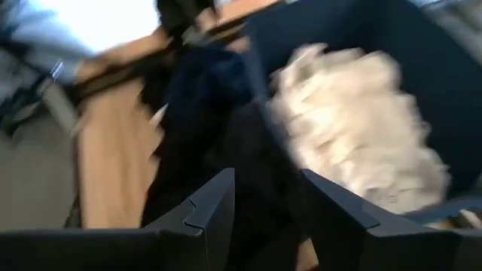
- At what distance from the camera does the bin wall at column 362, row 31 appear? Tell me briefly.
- The camera is 19.9 inches from the bin wall at column 362, row 31.
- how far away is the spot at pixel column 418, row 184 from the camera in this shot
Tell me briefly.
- I'd say 15.5 inches.
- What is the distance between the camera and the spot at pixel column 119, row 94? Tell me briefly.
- Looks like 29.5 inches.
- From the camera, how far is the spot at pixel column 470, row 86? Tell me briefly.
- Maybe 13.5 inches.
